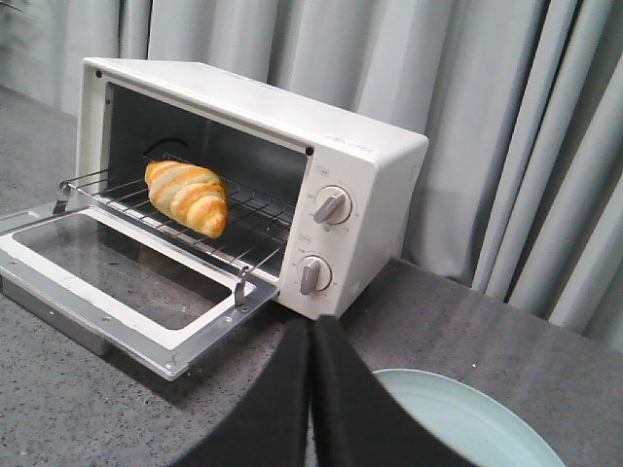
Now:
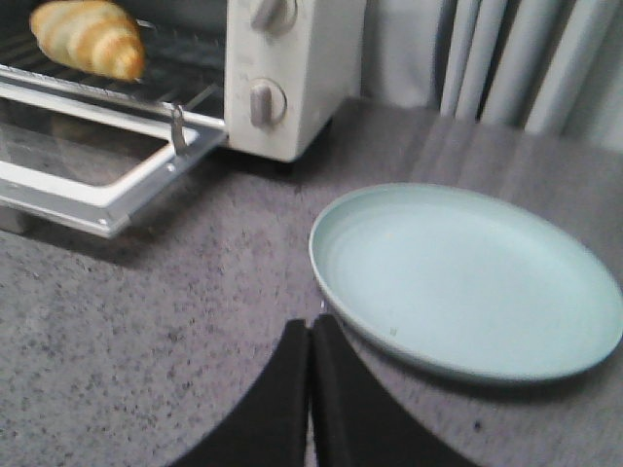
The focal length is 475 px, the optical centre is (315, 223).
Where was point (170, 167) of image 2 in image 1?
[228, 318]
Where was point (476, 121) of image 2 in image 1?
[505, 301]
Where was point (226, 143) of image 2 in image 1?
[276, 298]
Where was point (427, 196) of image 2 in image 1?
[442, 382]
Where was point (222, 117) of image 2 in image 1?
[278, 275]
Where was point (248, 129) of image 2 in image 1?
[297, 292]
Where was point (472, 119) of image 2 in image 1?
[501, 298]
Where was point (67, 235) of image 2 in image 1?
[135, 365]
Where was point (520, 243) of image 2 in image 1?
[519, 449]
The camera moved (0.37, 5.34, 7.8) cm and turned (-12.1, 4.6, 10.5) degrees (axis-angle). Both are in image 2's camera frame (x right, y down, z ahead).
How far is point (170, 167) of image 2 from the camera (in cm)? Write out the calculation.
Match in image 1: (228, 318)
Lens distortion: small
With the camera's turn undone = (228, 318) rotated by (12.1, -4.6, -10.5) degrees = (200, 235)
Parallax in y = 235 - 167 = 68 px
Pixels from centre = 235 - 223 = 12 px
Depth = (focal length · move down - pixels from centre · move ahead) / parallax = (475 · 5.34 - 12 · 7.8) / 68 = (2536.5 - 93.6) / 68 = 2442.9 / 68 = 35.9 cm
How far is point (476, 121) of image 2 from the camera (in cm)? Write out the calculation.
Match in image 1: (505, 301)
Lens distortion: small
With the camera's turn undone = (505, 301) rotated by (12.1, -4.6, -10.5) degrees = (463, 168)
Parallax in y = 168 - 121 = 47 px
Pixels from centre = 168 - 223 = -55 px
Depth = (focal length · move down - pixels from centre · move ahead) / parallax = (475 · 5.34 - (-55) · 7.8) / 47 = (2536.5 - (-429)) / 47 = 2965.5 / 47 = 63.1 cm
